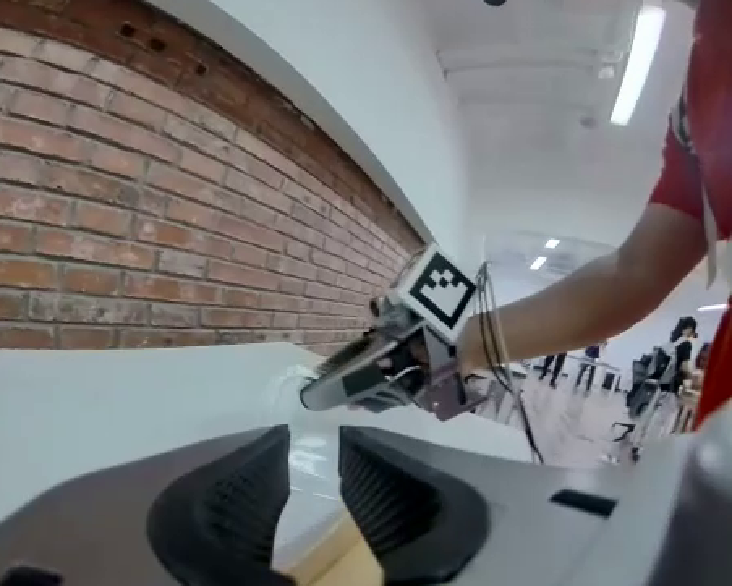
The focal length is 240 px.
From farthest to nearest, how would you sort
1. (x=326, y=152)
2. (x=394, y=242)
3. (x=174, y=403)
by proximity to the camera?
1. (x=394, y=242)
2. (x=326, y=152)
3. (x=174, y=403)

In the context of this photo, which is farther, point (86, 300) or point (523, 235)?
point (523, 235)

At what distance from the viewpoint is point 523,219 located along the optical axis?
305.2 cm

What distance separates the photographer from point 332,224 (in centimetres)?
96.4

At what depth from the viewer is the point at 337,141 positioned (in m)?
0.826

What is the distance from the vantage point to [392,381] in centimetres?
21.9

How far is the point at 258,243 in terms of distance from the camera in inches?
25.91

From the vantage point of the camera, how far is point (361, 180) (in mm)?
1109

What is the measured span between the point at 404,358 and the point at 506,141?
3.921m

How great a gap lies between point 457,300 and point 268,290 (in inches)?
24.77

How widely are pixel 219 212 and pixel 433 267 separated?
55.6cm

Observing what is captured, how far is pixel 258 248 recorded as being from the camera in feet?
2.167

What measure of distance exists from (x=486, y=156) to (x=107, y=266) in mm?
4267

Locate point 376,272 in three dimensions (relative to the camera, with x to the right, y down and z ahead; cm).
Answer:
(6.0, -11.4, 138.9)

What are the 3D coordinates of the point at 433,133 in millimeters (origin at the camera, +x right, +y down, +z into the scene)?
(496, -1092, 1564)

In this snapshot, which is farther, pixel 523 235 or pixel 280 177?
pixel 523 235

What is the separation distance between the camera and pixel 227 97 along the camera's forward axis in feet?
1.572
